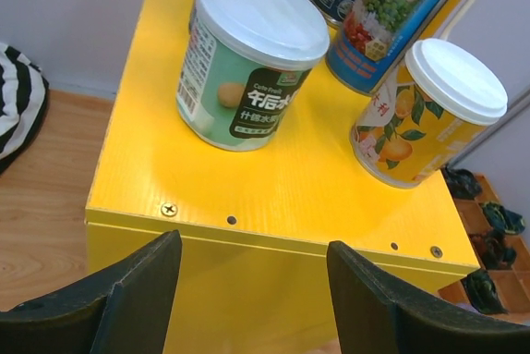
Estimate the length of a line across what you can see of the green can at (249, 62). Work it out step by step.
Physical size: about 6.2 cm
Endpoints: (186, 51), (308, 74)
Apparent size = sqrt((308 - 186)^2 + (74 - 51)^2) = 124 px
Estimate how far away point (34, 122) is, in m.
0.555
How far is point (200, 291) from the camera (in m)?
0.244
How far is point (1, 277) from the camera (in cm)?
44.1
